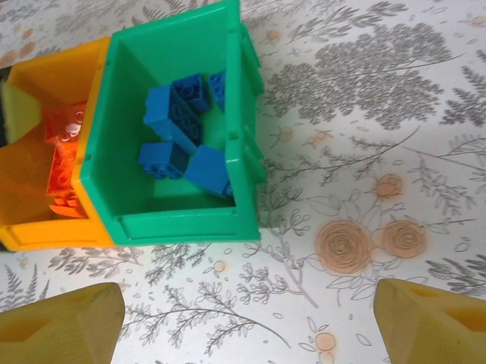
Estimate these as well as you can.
Should an alarm that triggers when the blue brick at pixel x=162, y=159 is left of the gripper in the camera view stay silent? Answer in JSON. -> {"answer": "no"}
If this photo were cut into a left photo and a right photo, which one, right or left, would the yellow-orange bin at pixel x=63, y=79 mostly fit into? Answer in JSON. -> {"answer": "left"}
If a conveyor moved the blue brick at pixel x=162, y=159 sideways until it reached the gripper, would it carry the blue brick at pixel x=162, y=159 right or left in the camera image? Answer in JSON. -> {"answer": "right"}
Which way should the yellow-orange bin at pixel x=63, y=79 be pushed to move it toward the middle of the photo, left or right? Answer in JSON. -> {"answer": "right"}
